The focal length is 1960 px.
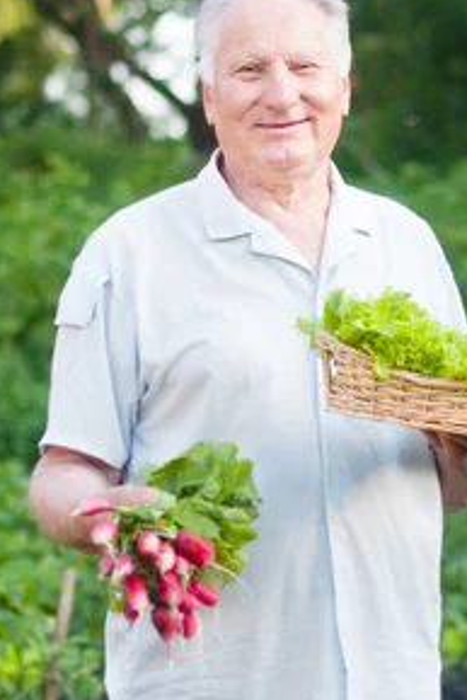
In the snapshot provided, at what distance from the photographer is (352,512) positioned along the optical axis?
261 cm

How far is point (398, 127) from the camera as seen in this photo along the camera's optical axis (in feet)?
55.2

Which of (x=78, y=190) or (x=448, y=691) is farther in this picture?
(x=78, y=190)

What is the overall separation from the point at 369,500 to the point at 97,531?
1.53 ft

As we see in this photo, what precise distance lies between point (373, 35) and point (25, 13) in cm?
398

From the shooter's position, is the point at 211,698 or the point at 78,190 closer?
the point at 211,698

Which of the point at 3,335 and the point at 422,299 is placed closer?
the point at 422,299

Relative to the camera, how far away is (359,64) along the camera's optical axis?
17282 mm

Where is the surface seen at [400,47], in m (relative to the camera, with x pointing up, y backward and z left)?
(2.63, -17.01, -1.45)

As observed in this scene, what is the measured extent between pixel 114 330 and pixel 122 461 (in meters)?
0.17

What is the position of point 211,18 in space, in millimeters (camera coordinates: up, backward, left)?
(456, -2699, 30)

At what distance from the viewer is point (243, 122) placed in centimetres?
266

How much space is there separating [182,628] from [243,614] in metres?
0.23

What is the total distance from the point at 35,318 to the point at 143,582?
8.24 metres

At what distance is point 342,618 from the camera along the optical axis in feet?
8.50

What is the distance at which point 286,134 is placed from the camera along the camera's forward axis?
8.72 feet

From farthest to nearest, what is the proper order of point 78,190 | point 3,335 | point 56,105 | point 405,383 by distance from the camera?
point 56,105
point 78,190
point 3,335
point 405,383

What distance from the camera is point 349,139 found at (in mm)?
16162

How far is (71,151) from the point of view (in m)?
15.3

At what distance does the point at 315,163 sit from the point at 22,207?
8.92 meters

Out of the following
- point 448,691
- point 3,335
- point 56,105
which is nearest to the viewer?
point 448,691

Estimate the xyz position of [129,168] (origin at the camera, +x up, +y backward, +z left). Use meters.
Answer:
(1.34, -14.50, 0.77)

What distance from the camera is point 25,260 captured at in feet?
34.4
